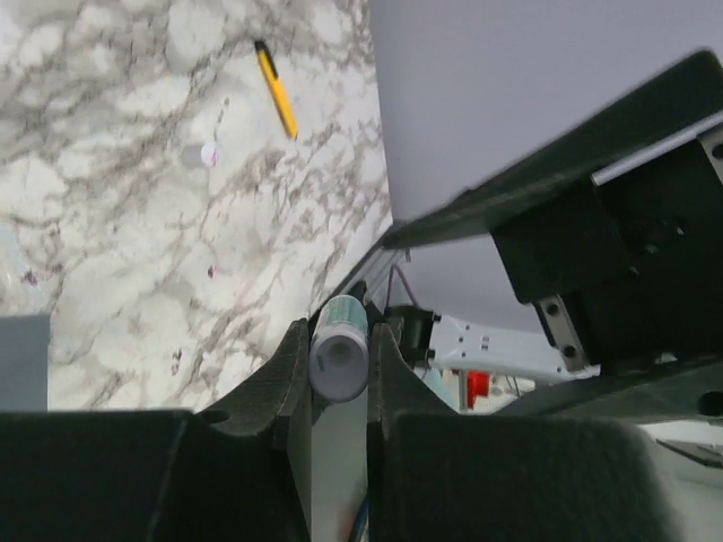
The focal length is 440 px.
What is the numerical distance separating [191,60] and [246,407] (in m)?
0.373

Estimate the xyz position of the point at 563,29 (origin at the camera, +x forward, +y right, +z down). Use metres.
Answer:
(0.621, 0.280, -0.350)

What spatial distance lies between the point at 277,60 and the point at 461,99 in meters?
0.353

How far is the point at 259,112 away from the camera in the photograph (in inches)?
17.74

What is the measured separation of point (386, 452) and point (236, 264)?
41.5 cm

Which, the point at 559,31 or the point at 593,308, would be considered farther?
the point at 559,31

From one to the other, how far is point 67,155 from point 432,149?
597 mm

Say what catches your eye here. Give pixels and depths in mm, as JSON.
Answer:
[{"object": "green-and-white glue stick", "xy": [339, 356], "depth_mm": 123}]

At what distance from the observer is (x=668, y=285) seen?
0.547 feet

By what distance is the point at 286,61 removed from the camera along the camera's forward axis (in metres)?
0.485

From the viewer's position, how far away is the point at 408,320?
1.875 feet

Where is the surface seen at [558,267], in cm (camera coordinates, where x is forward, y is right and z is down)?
(19.0, 8.3, -0.4)

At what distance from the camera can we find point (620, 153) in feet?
0.496

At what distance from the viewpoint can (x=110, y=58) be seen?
0.300 meters

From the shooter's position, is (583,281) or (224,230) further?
(224,230)

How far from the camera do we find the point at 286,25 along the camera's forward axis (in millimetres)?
481

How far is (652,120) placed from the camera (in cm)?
14.8

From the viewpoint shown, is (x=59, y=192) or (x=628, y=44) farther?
(x=628, y=44)
